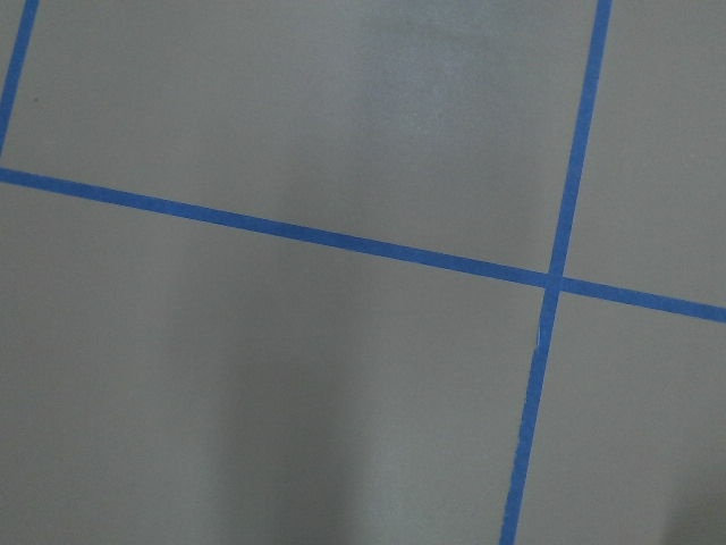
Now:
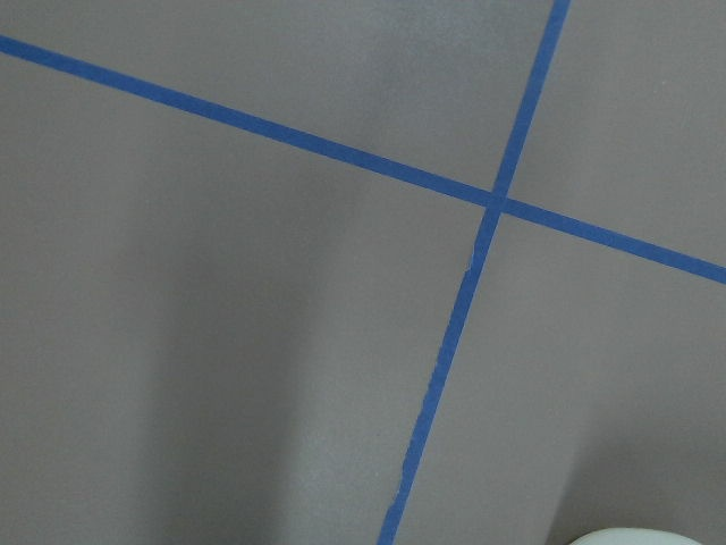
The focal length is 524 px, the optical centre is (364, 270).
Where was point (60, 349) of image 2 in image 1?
[168, 463]
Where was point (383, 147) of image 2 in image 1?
[443, 244]
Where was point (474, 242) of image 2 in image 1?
[539, 321]
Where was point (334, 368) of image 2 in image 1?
[422, 455]
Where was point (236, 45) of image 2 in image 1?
[301, 171]
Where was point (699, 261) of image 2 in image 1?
out of view
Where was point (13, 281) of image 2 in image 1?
[121, 404]
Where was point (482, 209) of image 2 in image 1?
[541, 290]
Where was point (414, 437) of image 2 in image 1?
[506, 515]
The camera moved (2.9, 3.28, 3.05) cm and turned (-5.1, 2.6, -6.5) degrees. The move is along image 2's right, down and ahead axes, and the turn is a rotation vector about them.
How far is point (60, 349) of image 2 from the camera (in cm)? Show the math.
In image 1: (168, 463)
Lens distortion: small
Without the rotation = (168, 463) rotated by (5.1, -2.6, 6.5) degrees = (128, 390)
Shift in x = 128 - 60 = 68 px
Pixels from centre = 128 - 364 = -236 px
Depth = (focal length * move right - pixels from centre * move ahead) / shift = (524 * 2.9 - (-236) * 3.05) / 68 = (1519.6 - (-719.8)) / 68 = 2239.4 / 68 = 32.9 cm
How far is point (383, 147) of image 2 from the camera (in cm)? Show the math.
In image 1: (443, 244)
Lens distortion: small
Without the rotation = (443, 244) rotated by (5.1, -2.6, 6.5) degrees = (424, 205)
Shift in y = 205 - 147 = 58 px
Pixels from centre = 205 - 270 = -65 px
Depth = (focal length * move down - pixels from centre * move ahead) / shift = (524 * 3.28 - (-65) * 3.05) / 58 = (1718.72 - (-198.25)) / 58 = 1916.97 / 58 = 33.1 cm
